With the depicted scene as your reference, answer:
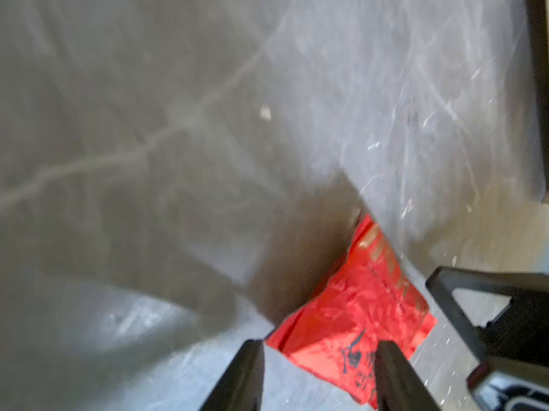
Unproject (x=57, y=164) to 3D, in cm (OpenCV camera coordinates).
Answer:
(-4.4, -0.8, 6.8)

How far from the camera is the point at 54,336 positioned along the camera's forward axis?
7.9 centimetres

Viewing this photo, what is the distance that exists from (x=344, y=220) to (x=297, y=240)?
0.081 feet

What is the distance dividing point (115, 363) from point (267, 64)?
8.7 centimetres

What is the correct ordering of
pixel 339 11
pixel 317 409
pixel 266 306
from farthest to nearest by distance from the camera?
pixel 317 409 → pixel 266 306 → pixel 339 11

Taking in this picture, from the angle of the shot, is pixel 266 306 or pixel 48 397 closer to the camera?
pixel 48 397

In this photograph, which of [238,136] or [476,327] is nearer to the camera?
[238,136]

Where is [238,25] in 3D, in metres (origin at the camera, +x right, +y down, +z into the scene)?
(-0.009, -0.044, 0.078)

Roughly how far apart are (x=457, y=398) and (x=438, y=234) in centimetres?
26.7

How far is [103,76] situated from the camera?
6.7 centimetres

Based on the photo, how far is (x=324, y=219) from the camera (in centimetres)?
11.9

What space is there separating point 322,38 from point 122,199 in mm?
72

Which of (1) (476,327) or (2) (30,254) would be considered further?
(1) (476,327)

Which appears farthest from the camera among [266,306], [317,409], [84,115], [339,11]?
[317,409]

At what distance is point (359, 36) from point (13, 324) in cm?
11.9

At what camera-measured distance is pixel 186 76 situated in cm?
7.5

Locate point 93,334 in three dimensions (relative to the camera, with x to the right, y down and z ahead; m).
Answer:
(-0.044, 0.030, 0.084)

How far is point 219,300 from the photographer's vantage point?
0.336ft

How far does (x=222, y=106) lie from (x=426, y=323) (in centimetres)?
13.2

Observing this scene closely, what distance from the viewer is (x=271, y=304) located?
0.381 feet

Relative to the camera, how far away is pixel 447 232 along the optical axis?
0.192 metres

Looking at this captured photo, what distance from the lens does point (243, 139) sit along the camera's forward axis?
8.9cm

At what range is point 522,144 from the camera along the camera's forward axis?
0.770 ft
